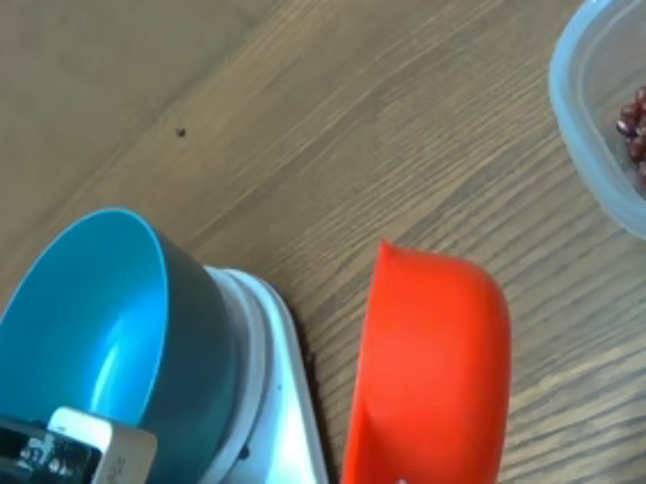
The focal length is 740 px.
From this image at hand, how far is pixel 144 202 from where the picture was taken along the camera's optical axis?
23.34 inches

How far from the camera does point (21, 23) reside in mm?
558

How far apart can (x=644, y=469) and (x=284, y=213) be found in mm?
270

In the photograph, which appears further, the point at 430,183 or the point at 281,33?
the point at 281,33

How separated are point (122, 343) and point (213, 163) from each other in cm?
16.2

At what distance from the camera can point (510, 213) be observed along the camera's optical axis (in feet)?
1.164

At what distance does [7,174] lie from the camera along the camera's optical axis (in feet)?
2.176

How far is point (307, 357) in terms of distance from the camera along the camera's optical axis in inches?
16.03

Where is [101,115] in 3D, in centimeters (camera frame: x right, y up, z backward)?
(-18.1, 10.4, -63.2)

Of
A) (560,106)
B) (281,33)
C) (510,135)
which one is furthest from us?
(281,33)

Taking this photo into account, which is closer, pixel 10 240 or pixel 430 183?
pixel 430 183

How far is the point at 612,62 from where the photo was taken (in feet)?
0.919

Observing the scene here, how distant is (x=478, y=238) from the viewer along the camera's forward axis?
0.361 meters

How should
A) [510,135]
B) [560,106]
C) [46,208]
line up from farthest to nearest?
[46,208]
[510,135]
[560,106]

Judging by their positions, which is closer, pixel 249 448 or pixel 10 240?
pixel 249 448

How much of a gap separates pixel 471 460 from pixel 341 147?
0.353 metres

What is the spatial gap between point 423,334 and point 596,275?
20.8 cm

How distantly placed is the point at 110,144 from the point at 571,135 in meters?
0.483

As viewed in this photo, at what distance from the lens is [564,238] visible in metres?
0.328

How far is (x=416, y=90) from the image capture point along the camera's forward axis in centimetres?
43.3

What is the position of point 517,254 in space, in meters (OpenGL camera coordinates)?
(0.091, -0.006, -0.342)

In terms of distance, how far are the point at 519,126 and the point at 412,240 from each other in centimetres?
7.9

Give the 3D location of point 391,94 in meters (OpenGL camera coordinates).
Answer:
(0.042, 0.087, -0.447)
